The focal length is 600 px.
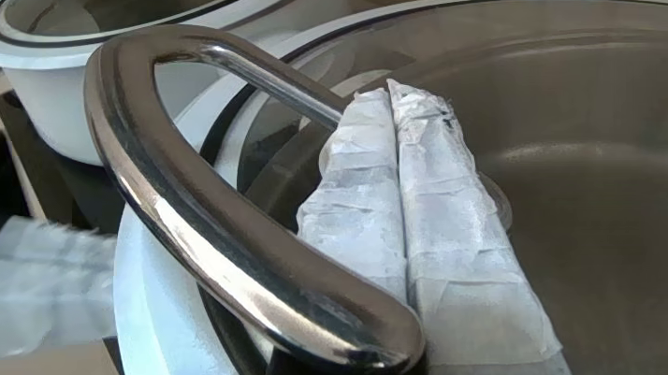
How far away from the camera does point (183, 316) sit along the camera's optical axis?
0.132 meters

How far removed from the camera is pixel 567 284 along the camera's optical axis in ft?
0.915

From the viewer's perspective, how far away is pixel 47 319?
17.6cm

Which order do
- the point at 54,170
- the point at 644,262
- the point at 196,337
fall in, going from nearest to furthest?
the point at 196,337 → the point at 644,262 → the point at 54,170

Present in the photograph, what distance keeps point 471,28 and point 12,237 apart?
228 mm

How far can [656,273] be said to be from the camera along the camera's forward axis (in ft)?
0.900

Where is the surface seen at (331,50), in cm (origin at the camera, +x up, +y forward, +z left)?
(6.2, 26.9, 0.1)

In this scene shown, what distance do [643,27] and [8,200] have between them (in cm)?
30.0

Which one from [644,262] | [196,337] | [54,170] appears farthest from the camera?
[54,170]

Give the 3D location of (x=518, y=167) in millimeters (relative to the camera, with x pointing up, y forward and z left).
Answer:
(11, 312, -96)

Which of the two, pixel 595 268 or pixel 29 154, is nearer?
pixel 595 268

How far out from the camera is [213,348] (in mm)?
126

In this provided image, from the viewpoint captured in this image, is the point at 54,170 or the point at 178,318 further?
the point at 54,170

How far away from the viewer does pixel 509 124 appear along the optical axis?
1.014 ft

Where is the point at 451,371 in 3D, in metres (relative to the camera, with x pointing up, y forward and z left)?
(-0.022, 0.075, -0.014)

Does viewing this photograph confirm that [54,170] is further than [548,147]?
Yes

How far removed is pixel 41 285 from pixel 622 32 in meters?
0.284

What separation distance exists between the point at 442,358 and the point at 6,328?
15.1 cm

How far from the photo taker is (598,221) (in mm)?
294

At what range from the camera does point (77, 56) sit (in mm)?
407

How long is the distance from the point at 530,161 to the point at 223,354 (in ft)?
0.756

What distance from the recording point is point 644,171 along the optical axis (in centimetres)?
30.3

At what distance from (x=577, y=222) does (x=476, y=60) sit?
94 millimetres
